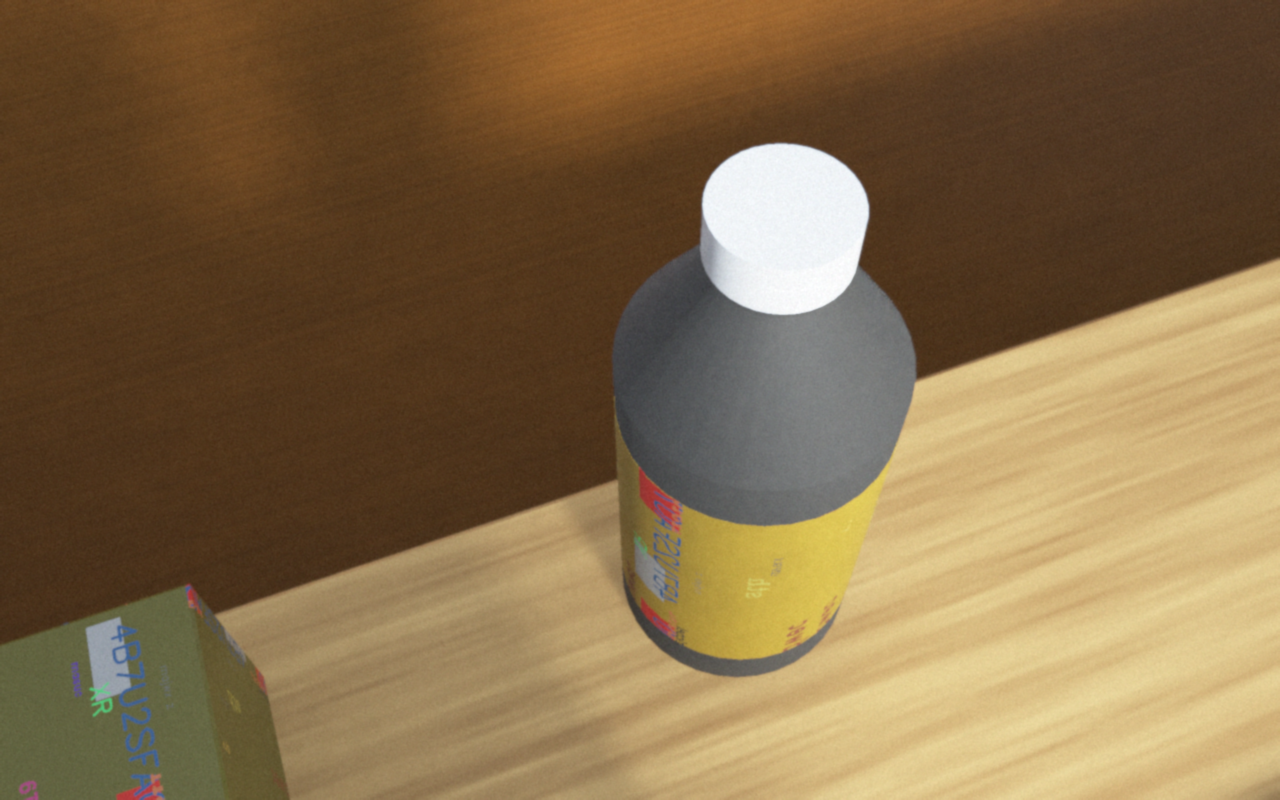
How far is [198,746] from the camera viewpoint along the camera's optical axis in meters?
0.27

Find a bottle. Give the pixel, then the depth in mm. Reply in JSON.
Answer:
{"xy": [756, 417], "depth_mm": 241}

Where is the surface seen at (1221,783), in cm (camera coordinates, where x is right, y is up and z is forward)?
(15.6, -10.3, 32.8)

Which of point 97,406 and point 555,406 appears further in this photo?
point 555,406

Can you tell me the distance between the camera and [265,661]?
1.142ft

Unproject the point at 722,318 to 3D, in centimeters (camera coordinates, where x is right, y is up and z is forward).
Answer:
(1.6, 1.6, 23.5)

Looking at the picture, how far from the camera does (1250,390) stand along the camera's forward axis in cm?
39.4

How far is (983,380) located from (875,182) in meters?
0.47

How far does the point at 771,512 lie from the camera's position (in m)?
0.26

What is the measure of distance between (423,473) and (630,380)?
69.8 cm

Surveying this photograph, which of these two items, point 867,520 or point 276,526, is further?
point 276,526

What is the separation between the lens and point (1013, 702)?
0.34m

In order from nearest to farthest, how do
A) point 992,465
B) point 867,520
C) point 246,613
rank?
point 867,520 < point 246,613 < point 992,465

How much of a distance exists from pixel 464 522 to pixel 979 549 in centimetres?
70.3

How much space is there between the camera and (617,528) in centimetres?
36.9

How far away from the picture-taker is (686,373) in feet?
0.80

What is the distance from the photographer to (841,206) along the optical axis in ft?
0.73

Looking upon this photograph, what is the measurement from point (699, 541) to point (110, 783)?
0.14m
